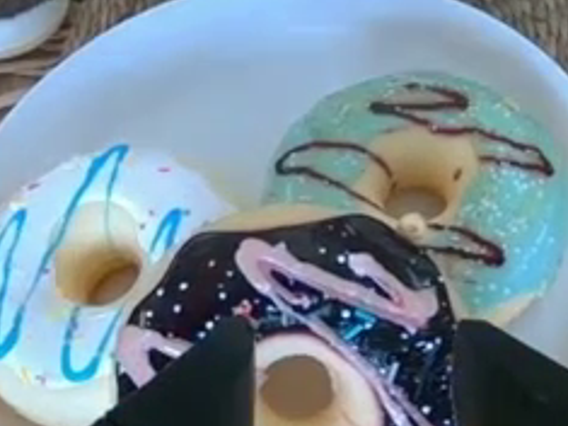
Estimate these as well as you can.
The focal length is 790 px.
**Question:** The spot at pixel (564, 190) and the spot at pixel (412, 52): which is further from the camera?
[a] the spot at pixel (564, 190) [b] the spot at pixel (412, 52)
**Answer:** [b]

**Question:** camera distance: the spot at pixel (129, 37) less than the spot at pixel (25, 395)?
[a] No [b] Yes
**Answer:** [a]

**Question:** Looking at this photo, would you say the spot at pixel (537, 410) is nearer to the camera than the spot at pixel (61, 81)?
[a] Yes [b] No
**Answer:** [a]

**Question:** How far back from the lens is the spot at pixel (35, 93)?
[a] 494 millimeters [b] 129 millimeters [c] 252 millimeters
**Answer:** [c]

